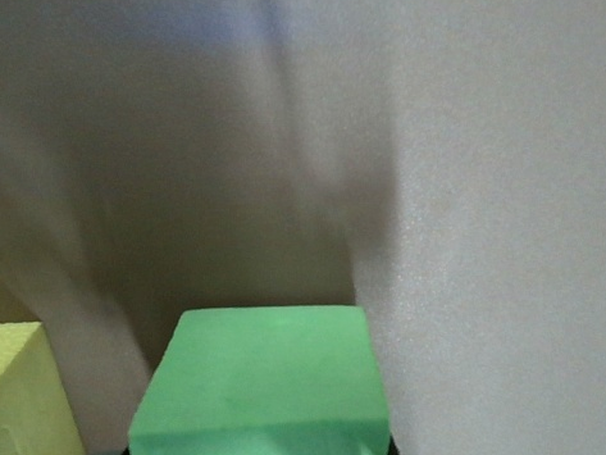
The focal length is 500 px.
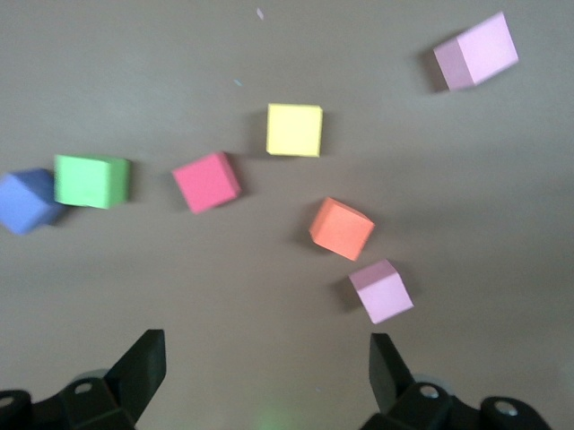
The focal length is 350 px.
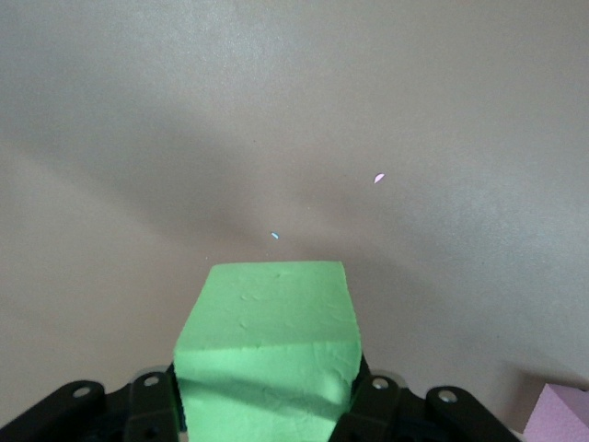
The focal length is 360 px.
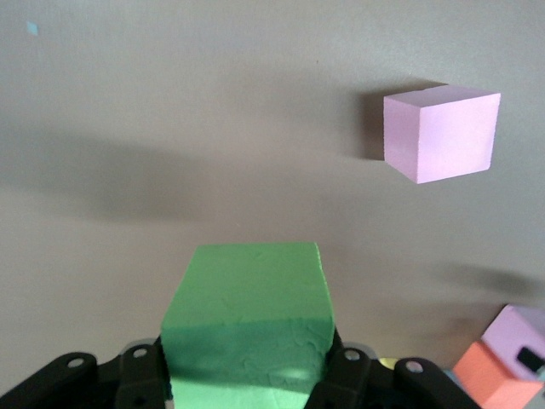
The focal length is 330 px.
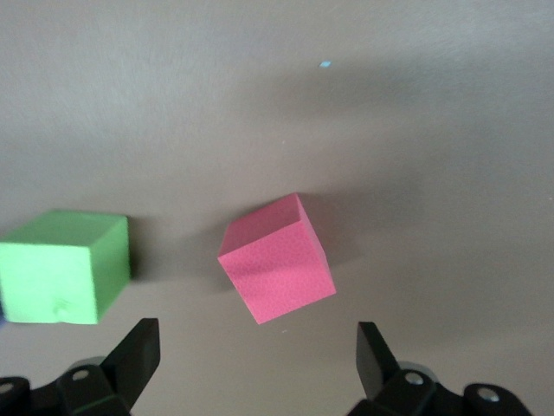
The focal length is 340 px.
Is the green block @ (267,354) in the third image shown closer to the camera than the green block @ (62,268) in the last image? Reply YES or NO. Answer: YES
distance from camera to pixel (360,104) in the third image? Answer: 25.4 cm
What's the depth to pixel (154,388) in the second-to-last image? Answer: 8.8 cm
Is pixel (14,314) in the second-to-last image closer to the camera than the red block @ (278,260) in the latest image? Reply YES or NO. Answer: NO
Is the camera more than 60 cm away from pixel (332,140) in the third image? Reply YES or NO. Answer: NO
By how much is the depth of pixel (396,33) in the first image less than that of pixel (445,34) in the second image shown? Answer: 33.4 cm
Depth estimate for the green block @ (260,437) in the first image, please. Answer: 10.8 cm
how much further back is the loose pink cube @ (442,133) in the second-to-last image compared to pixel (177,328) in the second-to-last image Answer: 13.2 cm
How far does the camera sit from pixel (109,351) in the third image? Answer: 32.5 cm
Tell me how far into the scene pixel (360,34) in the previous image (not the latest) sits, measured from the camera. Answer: 26.0 cm
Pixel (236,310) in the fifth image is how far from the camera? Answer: 30.1 cm
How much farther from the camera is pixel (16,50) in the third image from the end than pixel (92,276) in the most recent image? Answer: 3.5 cm
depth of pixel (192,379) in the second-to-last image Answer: 11.6 cm
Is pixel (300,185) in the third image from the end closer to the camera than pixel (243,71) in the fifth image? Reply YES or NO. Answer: NO
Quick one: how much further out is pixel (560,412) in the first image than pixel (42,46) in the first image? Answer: 5.1 cm
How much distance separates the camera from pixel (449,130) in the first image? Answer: 14.8 cm
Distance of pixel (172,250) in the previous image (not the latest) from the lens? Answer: 32.7 cm
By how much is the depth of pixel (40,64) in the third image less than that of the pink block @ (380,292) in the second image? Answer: 23.8 cm
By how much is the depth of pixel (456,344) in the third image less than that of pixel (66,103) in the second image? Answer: 16.1 cm
